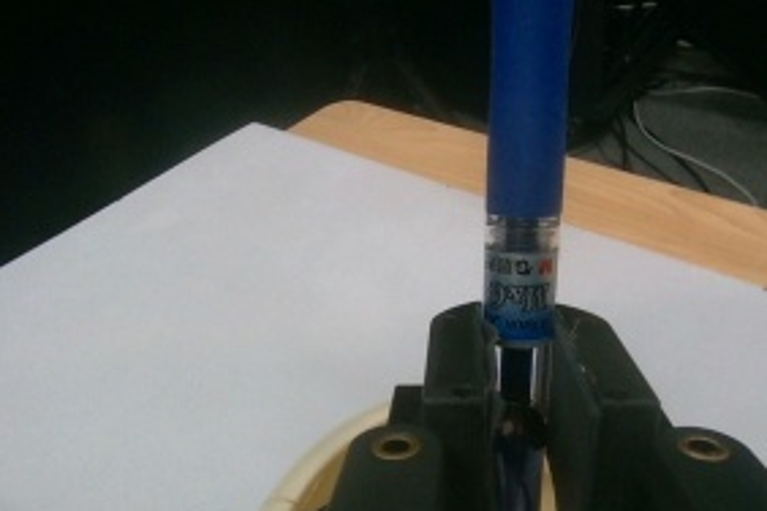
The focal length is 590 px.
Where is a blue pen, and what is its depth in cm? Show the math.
Location: (539, 33)
Edges: (488, 323), (553, 326)
Apparent size = √((553 − 488)² + (326 − 323)²) = 65 px
True size ≈ 1.0 cm
Depth = focal length × true size / apparent size = 590 × 1.0 / 65 = 9.1 cm
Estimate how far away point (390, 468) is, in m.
0.07
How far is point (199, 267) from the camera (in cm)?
35.1
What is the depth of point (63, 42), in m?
0.71
